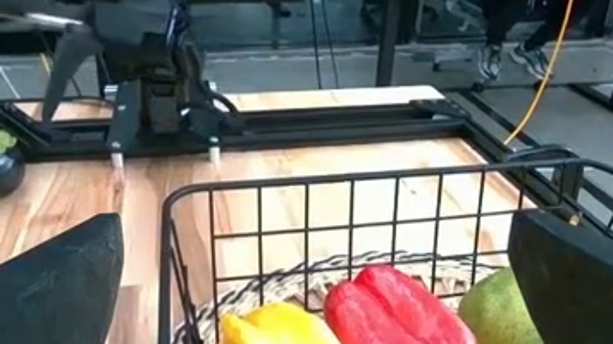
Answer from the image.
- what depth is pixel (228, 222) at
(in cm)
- 51.8 centimeters.
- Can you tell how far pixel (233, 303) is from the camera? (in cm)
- 41.8 centimeters.
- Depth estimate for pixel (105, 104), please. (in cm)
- 73.3 centimeters.
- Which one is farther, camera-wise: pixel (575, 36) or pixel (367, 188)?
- Pixel (575, 36).
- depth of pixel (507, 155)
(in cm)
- 62.6 centimeters.
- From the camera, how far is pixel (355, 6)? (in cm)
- 361.9 centimeters.
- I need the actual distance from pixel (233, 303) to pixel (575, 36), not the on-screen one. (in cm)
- 384.3 centimeters.
